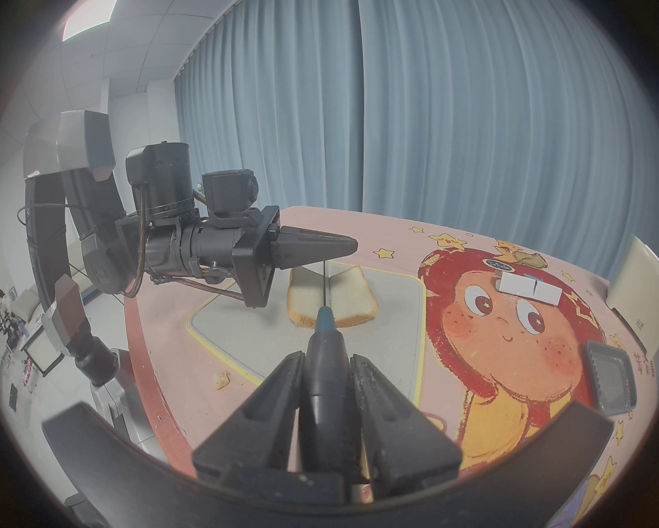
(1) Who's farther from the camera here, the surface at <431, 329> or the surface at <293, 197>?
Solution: the surface at <293, 197>
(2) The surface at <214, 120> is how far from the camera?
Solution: 53.3 inches
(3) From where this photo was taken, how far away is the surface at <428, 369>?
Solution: 5.0 inches
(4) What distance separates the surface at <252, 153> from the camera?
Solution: 51.4 inches
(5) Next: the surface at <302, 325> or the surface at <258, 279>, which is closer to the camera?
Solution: the surface at <258, 279>
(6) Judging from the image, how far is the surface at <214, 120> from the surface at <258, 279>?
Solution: 90.3 inches
